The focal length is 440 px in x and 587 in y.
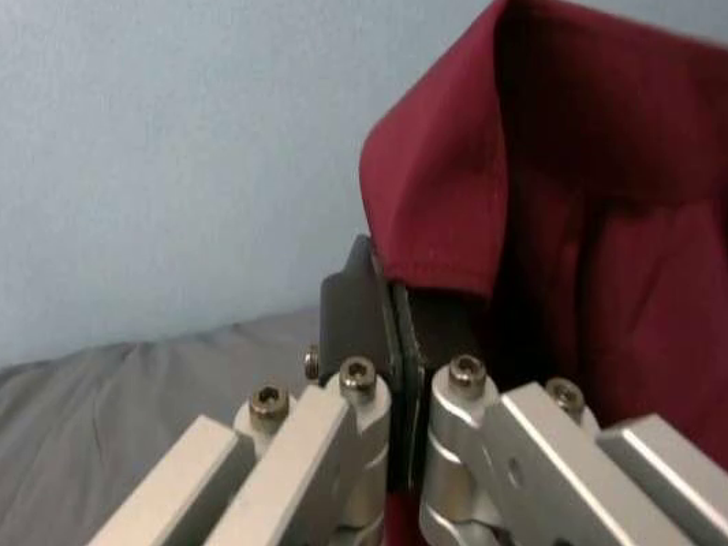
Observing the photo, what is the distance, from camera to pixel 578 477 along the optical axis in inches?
2.73

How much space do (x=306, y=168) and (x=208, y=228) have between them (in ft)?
0.436

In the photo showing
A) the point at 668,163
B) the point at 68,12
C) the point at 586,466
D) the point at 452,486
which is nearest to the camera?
the point at 586,466

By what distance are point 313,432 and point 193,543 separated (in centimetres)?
2.3

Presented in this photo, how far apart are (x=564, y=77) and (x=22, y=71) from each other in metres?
0.524

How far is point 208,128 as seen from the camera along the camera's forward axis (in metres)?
0.472

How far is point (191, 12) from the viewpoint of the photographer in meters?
0.426

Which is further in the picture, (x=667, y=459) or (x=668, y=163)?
(x=668, y=163)

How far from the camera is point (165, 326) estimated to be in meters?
0.569

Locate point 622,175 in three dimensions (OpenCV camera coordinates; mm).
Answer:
(92, -26, 163)

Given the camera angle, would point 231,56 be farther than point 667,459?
Yes

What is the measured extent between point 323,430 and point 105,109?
0.491 m

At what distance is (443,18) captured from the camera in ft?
1.449

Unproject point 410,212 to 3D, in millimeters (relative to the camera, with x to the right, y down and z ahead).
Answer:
(13, -13, 125)

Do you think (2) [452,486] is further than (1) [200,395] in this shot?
No

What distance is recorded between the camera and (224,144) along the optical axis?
48.0 centimetres

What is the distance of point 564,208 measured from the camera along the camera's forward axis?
0.168 metres

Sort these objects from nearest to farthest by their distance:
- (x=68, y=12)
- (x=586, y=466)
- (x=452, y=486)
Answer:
(x=586, y=466) < (x=452, y=486) < (x=68, y=12)

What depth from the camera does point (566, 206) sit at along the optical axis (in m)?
0.168

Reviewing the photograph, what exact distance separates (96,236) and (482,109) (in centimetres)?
53.0

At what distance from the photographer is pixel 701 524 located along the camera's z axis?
0.224ft

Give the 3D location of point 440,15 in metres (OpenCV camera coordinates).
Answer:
(0.075, -0.191, 0.441)

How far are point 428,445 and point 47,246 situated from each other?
22.91 inches
